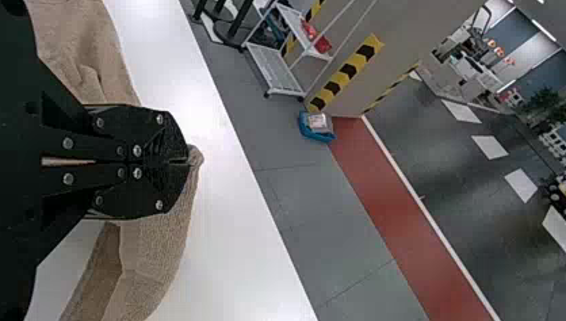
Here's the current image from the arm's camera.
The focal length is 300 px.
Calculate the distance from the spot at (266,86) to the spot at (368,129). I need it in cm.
128.7
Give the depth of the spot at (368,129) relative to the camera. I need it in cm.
310.6
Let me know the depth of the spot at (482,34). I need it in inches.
372.8
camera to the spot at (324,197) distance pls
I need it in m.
2.018
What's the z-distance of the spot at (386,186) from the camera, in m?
2.597
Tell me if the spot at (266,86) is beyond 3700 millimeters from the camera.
no
